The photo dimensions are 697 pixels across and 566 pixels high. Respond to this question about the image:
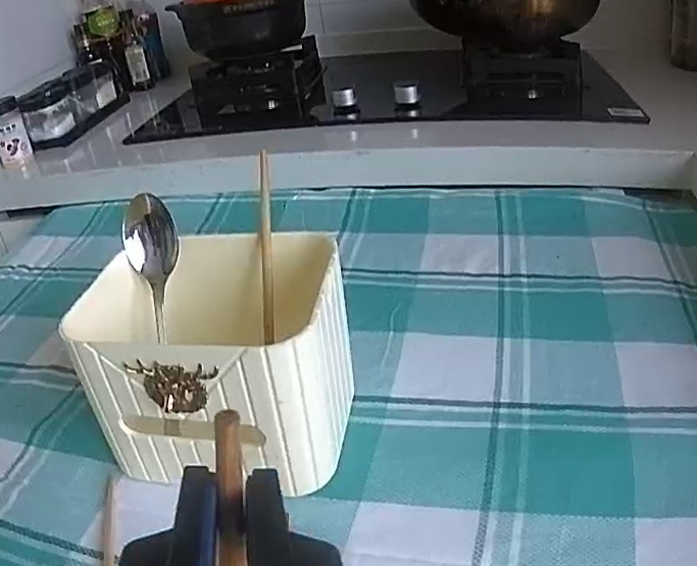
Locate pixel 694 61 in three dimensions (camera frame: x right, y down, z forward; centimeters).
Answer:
(66.3, -40.9, 99.3)

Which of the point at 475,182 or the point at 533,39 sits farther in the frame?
the point at 533,39

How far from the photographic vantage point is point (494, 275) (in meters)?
0.585

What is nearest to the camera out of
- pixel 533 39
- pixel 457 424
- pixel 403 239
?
pixel 457 424

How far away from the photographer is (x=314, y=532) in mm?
364

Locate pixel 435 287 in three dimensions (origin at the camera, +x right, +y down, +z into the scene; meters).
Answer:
(0.081, 0.003, 0.578)

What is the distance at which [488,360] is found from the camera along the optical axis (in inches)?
19.10

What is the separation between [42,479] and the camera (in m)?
0.409

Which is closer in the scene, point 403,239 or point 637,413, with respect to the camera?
point 637,413

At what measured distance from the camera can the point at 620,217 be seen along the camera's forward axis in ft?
2.150

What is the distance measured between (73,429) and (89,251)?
333mm

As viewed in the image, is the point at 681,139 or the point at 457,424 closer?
the point at 457,424

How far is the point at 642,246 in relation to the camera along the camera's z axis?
602mm

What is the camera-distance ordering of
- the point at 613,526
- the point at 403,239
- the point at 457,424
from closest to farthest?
1. the point at 613,526
2. the point at 457,424
3. the point at 403,239

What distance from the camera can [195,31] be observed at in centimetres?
94.2

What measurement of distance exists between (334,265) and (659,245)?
402mm

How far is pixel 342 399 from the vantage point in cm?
42.1

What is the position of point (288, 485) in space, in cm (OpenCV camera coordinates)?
(-3.6, 12.8, 38.2)

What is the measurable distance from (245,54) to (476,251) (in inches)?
21.69

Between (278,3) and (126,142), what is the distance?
323 millimetres

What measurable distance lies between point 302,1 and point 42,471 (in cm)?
82.6

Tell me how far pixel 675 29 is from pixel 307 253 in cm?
98.7

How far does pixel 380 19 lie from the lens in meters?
1.193
